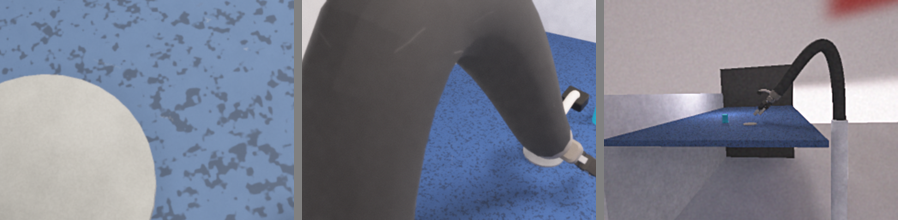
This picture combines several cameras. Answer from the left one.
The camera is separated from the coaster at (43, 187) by 18.4 centimetres.
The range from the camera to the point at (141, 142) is 18.8 centimetres.
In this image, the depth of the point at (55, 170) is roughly 18.7 centimetres.
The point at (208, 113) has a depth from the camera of 19.4 centimetres.
